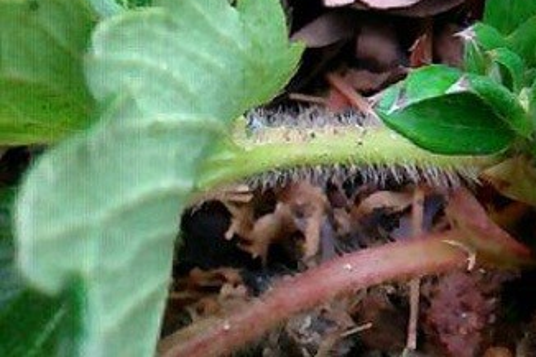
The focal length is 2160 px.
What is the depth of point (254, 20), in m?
0.153
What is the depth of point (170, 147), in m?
0.145
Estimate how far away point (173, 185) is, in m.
0.145
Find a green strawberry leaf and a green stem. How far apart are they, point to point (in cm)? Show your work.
Green strawberry leaf: at (444, 114), depth ≈ 17.3 cm
Green stem: at (331, 157), depth ≈ 17.5 cm
Difference across the image ≈ 1.0 cm
Depth difference = 17.5 - 17.3 = 0.2 cm
Distance = √(difference across the image² + depth difference²) = √(1.0² + 0.2²) = 1.0 cm
